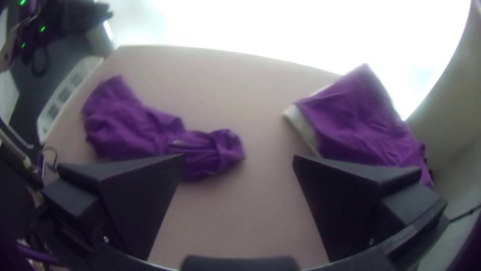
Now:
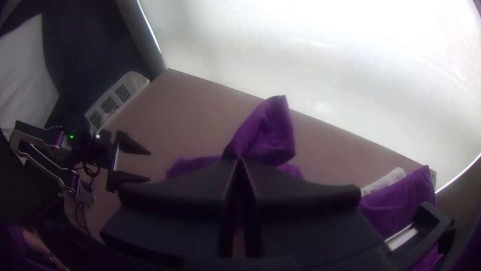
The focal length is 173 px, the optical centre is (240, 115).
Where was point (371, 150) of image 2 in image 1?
[311, 73]
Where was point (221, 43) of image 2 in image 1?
[168, 13]
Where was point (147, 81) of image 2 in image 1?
[100, 60]
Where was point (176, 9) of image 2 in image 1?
out of view
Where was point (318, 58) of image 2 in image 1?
[253, 9]
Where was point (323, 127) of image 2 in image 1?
[263, 61]
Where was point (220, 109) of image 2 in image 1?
[170, 62]
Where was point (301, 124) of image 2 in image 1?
[243, 60]
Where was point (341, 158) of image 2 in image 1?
[283, 80]
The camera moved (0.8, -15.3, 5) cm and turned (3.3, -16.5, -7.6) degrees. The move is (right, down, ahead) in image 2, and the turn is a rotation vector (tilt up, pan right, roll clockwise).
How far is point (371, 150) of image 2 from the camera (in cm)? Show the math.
Same point in image 1: (311, 73)
Lens distortion: too large to triangulate
Estimated depth: about 34.7 cm
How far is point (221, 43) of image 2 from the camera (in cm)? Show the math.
Same point in image 1: (168, 13)
Lens distortion: too large to triangulate
Estimated depth: about 66.4 cm
